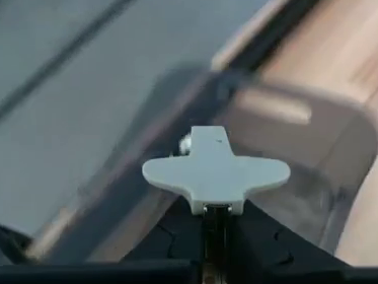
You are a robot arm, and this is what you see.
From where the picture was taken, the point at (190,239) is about 6.8 cm away.
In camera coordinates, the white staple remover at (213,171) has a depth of 10.0 cm.
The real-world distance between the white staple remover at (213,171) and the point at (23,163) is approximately 159.6 cm.
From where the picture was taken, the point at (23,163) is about 149.5 cm away.
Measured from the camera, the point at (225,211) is 8.5 cm away.
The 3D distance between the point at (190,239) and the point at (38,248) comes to 22.5 cm.
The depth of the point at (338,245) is 21.8 cm.
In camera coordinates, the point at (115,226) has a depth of 25.8 cm.
